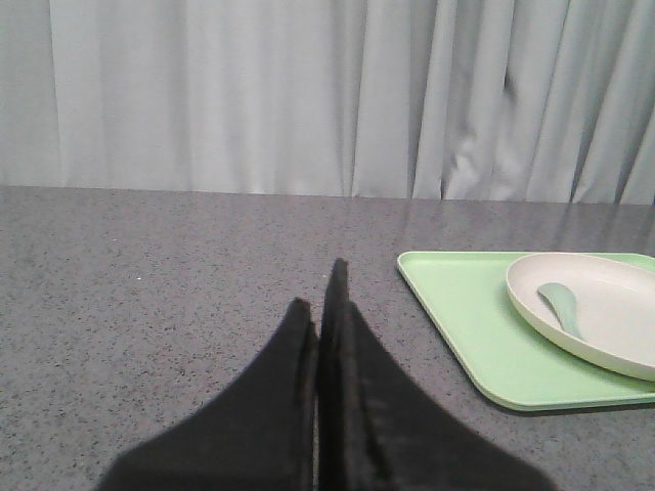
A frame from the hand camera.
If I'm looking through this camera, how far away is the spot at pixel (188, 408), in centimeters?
about 36.9cm
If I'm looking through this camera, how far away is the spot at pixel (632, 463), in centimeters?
about 36.0cm
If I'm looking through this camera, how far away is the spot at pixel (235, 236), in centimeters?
about 65.5cm
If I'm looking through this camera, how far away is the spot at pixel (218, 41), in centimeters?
about 72.5cm
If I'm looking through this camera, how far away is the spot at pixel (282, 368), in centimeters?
about 8.7cm
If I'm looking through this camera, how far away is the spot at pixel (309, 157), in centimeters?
about 81.7cm
